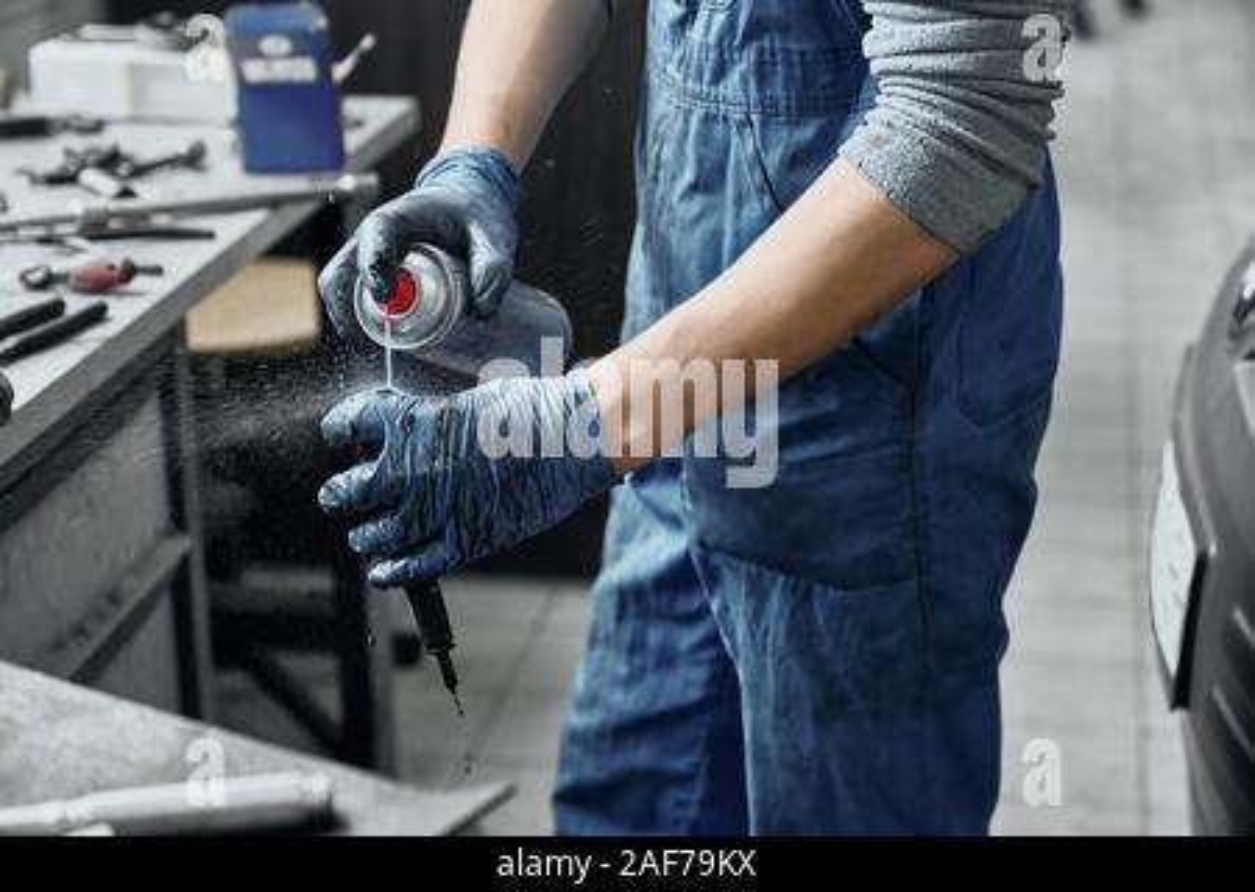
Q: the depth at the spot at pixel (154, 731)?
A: 5.8 feet.
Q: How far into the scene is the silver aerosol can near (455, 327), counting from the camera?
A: 6.1 feet.
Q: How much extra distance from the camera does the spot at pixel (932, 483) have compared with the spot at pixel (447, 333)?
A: 1.0 feet.
